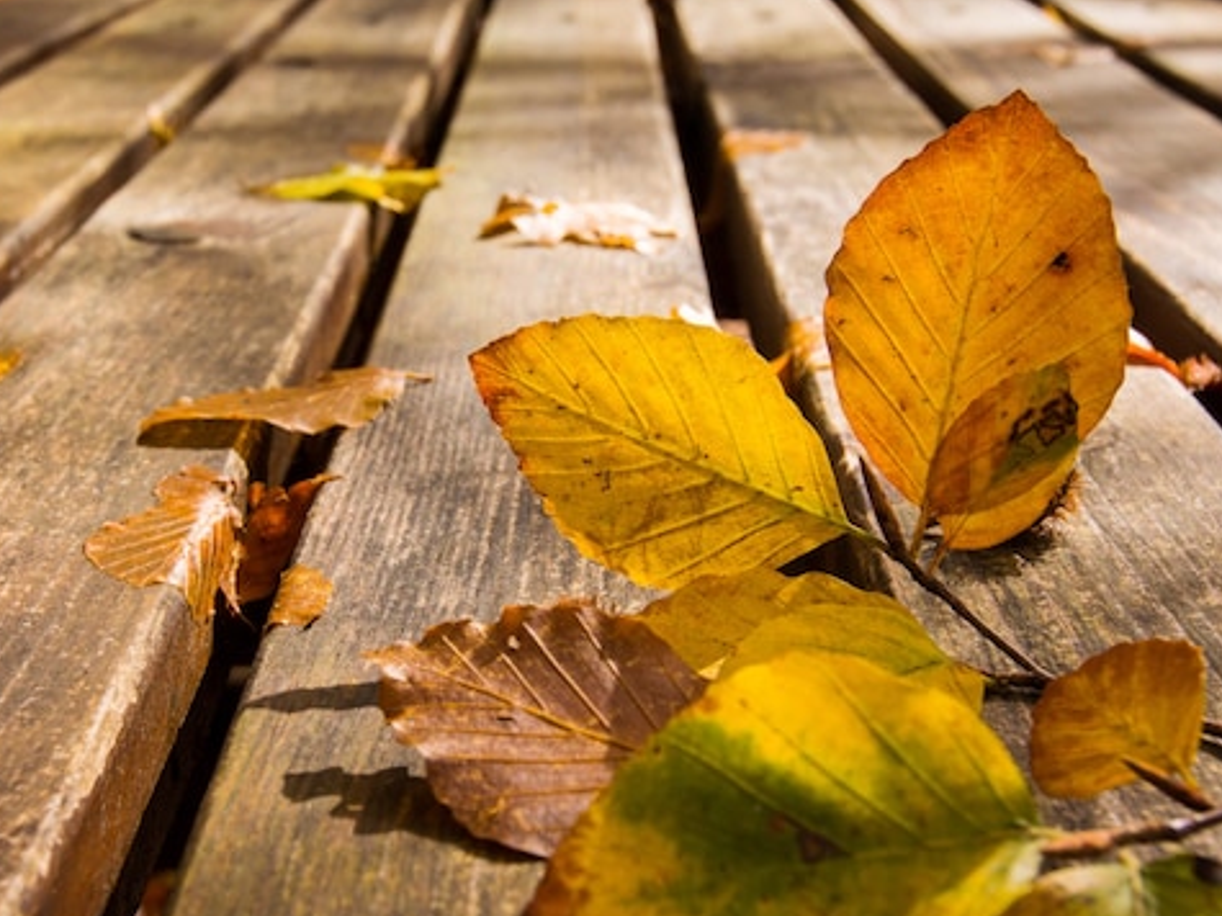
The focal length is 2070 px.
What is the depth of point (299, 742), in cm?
31.0
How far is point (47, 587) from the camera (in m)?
0.35
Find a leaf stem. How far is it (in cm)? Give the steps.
Pixel: (930, 580)
Opposite edges: (860, 459), (1045, 680)
Apparent size = sqrt((1045 - 860)^2 + (680 - 459)^2) = 288 px
True size ≈ 4.4 cm
Distance from the camera = focal length * true size / apparent size = 2070 * 4.4 / 288 = 31.6 cm
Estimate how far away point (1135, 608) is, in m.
0.34
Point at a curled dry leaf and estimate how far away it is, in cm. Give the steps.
Pixel: (531, 714)
Opposite edges: (402, 742), (695, 677)
Apparent size = sqrt((695 - 402)^2 + (742 - 677)^2) = 300 px
True size ≈ 4.3 cm
Distance from the camera = focal length * true size / apparent size = 2070 * 4.3 / 300 = 29.7 cm
